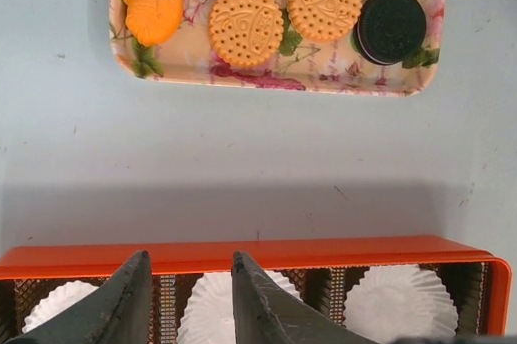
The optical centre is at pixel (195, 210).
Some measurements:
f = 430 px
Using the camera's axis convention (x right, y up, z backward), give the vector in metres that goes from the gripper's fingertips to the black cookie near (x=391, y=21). (0.128, 0.139, -0.125)
